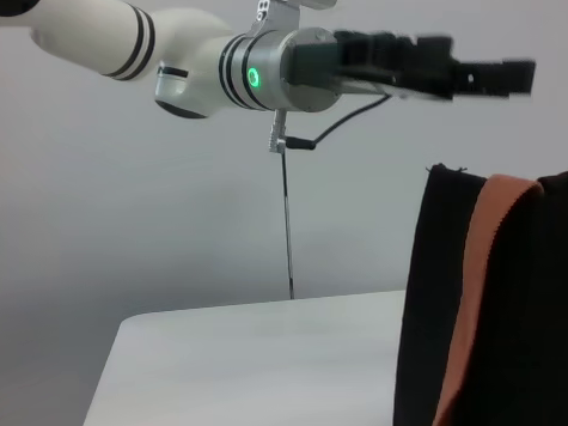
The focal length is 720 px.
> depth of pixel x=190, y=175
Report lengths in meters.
approximately 0.822 m
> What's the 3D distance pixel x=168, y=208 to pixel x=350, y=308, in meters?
approximately 0.235 m
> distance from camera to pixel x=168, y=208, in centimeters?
approximately 82.8 cm
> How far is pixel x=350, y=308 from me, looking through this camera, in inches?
approximately 31.2 in
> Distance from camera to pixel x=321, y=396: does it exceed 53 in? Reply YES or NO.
NO
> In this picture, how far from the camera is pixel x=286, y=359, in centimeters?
approximately 65.5 cm
